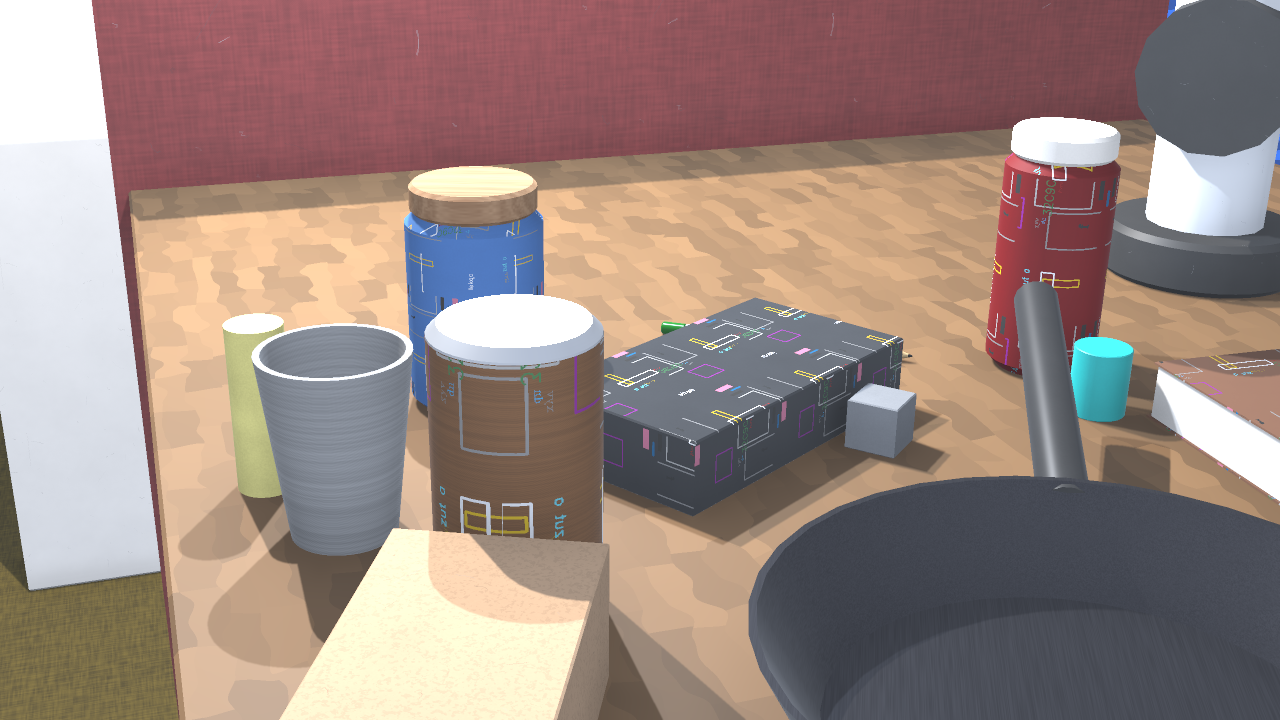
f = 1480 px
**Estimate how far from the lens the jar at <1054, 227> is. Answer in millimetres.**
785 millimeters

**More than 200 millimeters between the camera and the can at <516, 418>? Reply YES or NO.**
YES

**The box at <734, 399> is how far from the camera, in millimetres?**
695 millimeters

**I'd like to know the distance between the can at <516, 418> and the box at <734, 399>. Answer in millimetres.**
192 millimeters

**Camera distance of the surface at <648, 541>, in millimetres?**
642 millimeters

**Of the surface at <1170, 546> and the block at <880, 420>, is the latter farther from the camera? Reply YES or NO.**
YES

